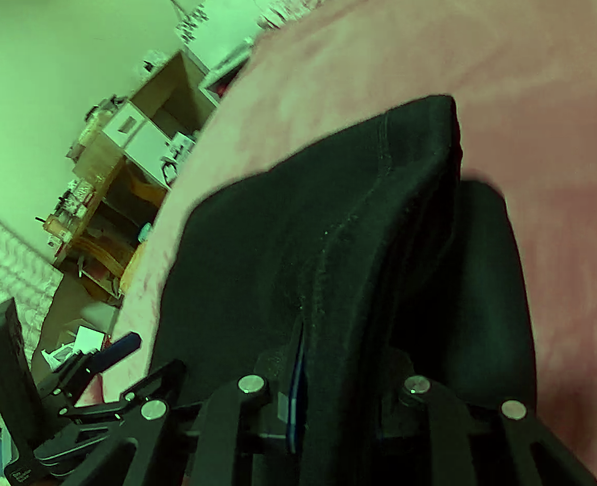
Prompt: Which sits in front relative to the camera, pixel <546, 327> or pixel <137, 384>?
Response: Pixel <546, 327>

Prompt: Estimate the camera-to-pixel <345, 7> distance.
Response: Approximately 771 millimetres

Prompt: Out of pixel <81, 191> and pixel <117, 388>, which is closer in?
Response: Pixel <117, 388>

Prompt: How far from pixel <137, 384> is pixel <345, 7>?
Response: Approximately 1032 millimetres

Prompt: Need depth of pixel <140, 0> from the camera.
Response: Approximately 1478 millimetres

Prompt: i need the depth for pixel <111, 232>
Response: Approximately 1453 millimetres

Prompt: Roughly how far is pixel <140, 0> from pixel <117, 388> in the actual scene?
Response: Approximately 2297 millimetres

